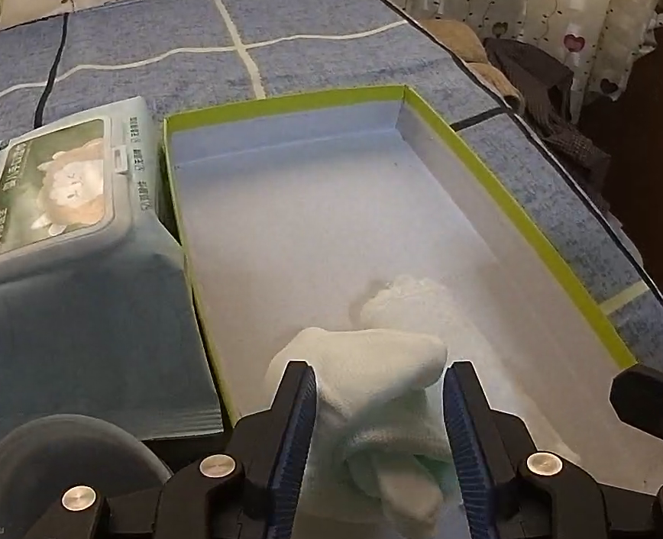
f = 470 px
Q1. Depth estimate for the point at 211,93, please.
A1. Around 30.7 cm

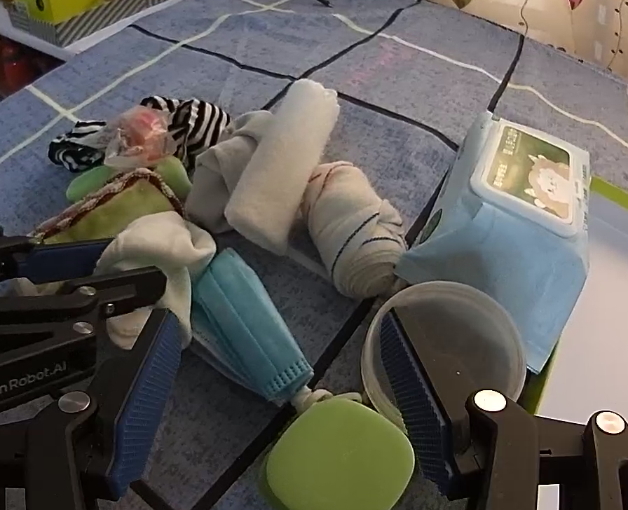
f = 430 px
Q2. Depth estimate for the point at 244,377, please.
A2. Around 19.4 cm

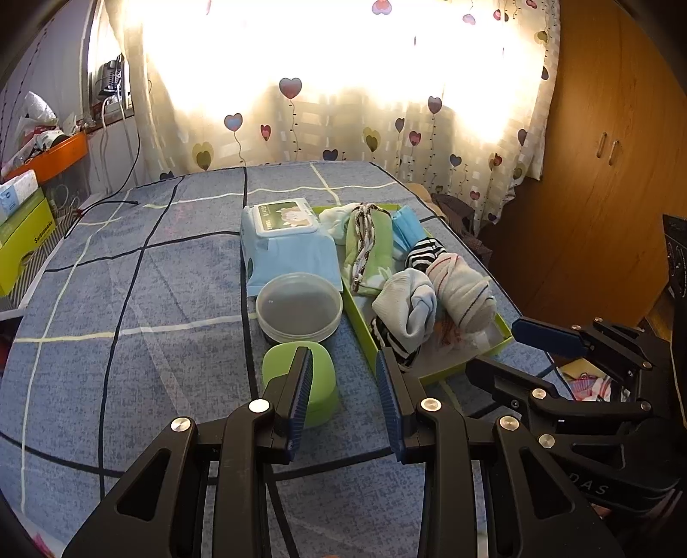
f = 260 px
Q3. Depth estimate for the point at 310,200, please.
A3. Around 46.0 cm

